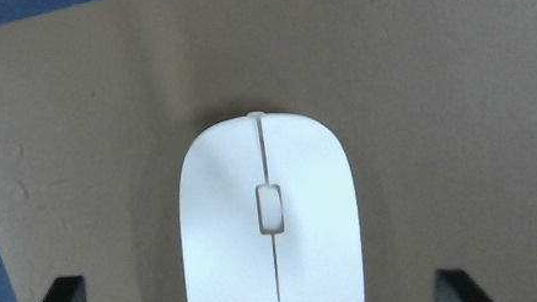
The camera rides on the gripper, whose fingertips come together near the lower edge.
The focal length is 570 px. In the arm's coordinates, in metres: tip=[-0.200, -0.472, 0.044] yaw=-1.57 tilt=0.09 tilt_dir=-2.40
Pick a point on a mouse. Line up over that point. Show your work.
Mouse: pixel (269, 263)
Going straight down, the gripper lands at: (246, 247)
Gap right in the image ≈ 0.008 m
Gap up in the image ≈ -0.006 m
Image right, in the arm's axes = (cos(yaw), sin(yaw)) = (cos(-1.57), sin(-1.57)) = (0.001, -1.000)
Image up, in the arm's axes = (-sin(yaw), cos(yaw)) = (1.000, 0.001)
Move = gap right × image right + gap up × image up = 0.008 × (0.001, -1.000) + (-0.006) × (1.000, 0.001) = (-0.006, -0.008) m
Goal = tip + move = (-0.200, -0.472) + (-0.006, -0.008) = (-0.206, -0.480) m
Distance to move = √((-0.006)² + (-0.008)²) = 0.010 m
Lined up before moving (within 0.02 m)? 0.010 < 0.02, so yes
